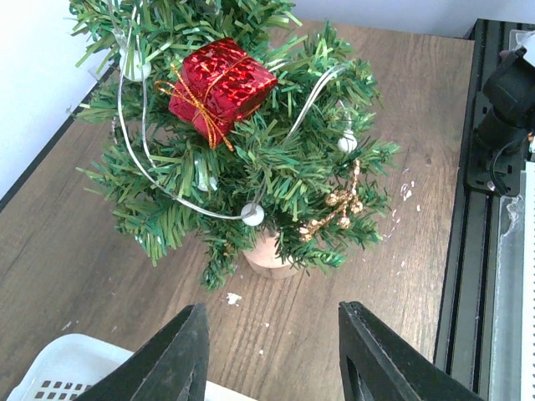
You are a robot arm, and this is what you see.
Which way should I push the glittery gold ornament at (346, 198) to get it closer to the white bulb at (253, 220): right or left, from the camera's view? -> left
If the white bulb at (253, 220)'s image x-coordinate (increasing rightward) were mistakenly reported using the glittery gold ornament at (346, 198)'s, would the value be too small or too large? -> too large
